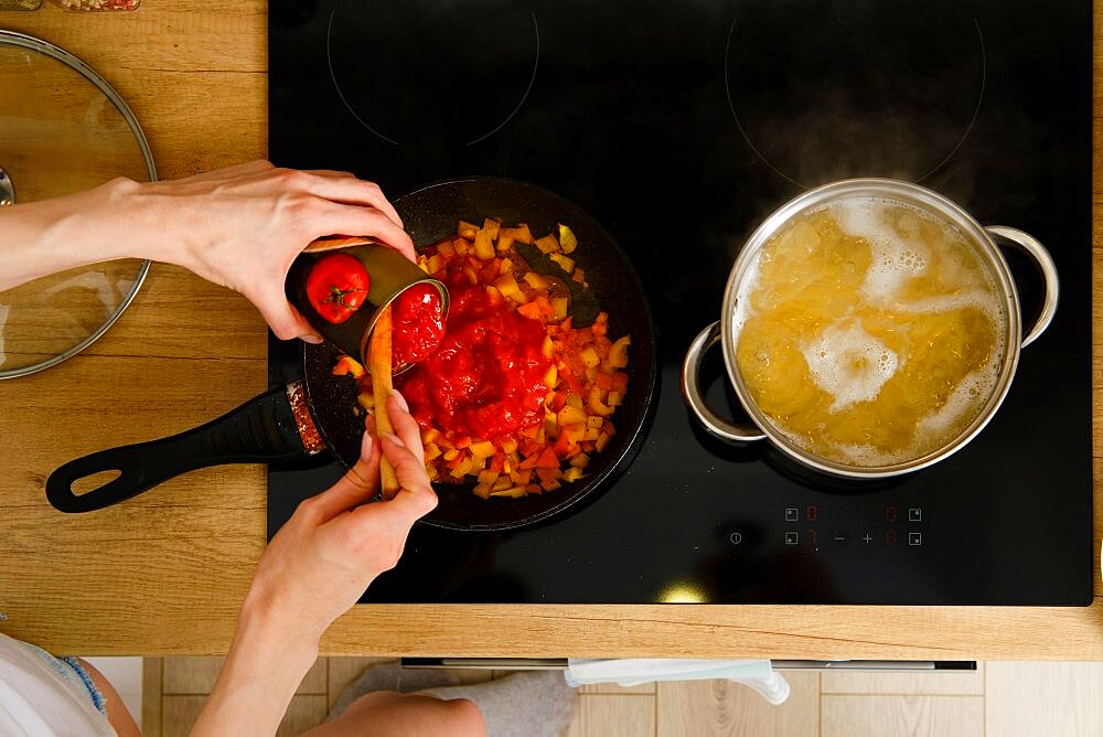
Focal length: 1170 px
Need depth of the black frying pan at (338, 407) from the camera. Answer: 0.816 metres
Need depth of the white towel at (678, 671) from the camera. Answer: 1.014 metres
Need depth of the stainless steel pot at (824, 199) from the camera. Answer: 0.762 metres
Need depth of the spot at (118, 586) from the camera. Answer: 0.846 metres
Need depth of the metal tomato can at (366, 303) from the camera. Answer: 0.705 metres
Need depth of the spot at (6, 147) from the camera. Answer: 0.822 metres
